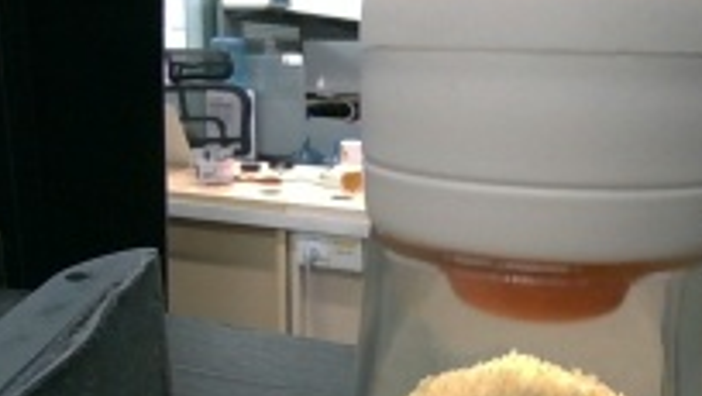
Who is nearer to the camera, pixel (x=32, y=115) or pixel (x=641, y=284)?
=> pixel (x=641, y=284)
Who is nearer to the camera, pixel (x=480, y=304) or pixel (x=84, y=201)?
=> pixel (x=480, y=304)
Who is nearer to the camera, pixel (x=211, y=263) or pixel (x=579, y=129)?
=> pixel (x=579, y=129)
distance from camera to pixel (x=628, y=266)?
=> 9.3 cm
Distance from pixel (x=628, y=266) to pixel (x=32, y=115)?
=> 147.0 cm
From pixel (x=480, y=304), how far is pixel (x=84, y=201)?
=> 139.2 cm
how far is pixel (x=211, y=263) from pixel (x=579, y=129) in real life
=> 157.3 cm
